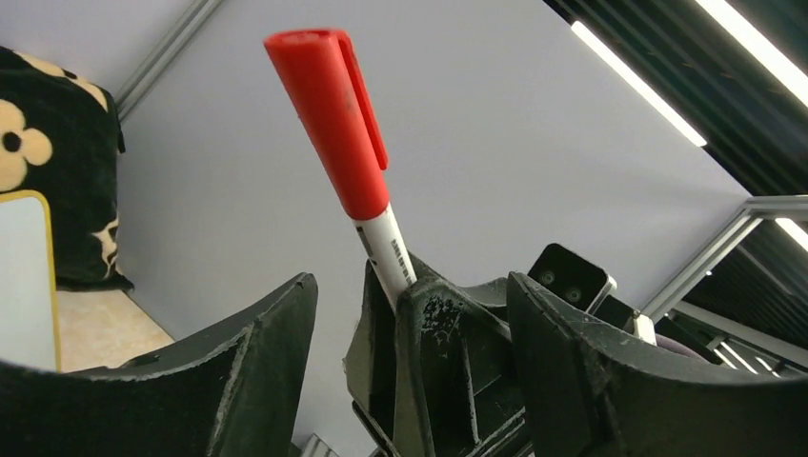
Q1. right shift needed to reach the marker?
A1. No.

